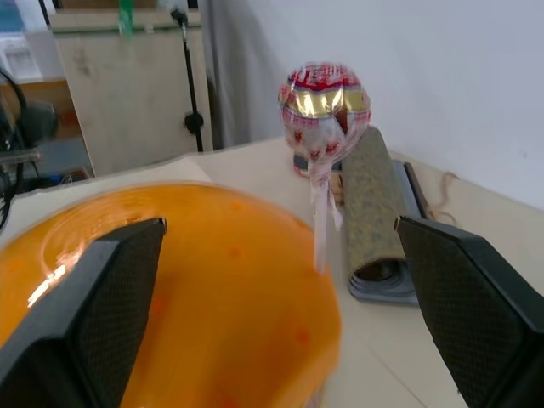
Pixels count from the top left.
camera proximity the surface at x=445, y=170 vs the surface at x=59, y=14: The surface at x=445, y=170.
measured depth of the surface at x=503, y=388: 6.0 cm.
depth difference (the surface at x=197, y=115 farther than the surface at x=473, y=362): 99.3 cm.
